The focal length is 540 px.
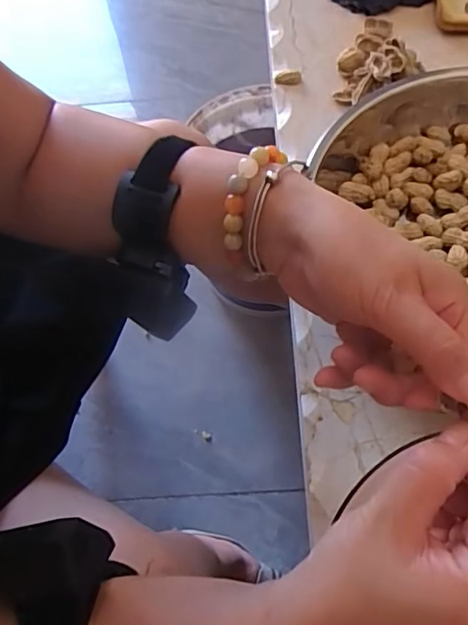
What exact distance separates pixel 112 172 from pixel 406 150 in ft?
0.81

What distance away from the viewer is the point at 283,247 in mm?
274

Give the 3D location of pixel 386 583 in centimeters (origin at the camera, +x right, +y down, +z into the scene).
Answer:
(5.9, 10.6, 20.9)

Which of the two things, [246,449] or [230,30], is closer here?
[246,449]

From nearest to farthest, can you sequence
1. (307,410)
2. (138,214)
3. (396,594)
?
1. (396,594)
2. (138,214)
3. (307,410)

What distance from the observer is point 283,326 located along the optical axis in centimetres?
89.7

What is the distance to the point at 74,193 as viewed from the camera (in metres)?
0.32

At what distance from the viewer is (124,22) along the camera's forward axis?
135.7cm

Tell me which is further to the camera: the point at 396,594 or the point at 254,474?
the point at 254,474

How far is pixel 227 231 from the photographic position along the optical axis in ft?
0.93

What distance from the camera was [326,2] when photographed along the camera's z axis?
21.72 inches

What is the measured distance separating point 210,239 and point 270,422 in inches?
23.30

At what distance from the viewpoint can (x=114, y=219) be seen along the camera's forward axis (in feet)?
1.05

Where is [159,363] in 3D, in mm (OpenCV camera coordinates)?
(-124, 86, 898)

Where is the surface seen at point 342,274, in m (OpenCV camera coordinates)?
(0.049, -0.017, 0.245)

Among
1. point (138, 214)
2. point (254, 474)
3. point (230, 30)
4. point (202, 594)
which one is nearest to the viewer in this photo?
point (202, 594)

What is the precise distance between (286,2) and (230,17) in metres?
0.85

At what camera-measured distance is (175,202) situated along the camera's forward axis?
0.30m

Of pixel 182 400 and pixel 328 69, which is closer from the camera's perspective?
pixel 328 69

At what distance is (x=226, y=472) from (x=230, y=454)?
0.093ft

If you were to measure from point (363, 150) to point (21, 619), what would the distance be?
397mm

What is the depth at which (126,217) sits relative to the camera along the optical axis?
315 millimetres

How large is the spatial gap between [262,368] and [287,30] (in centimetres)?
50.3
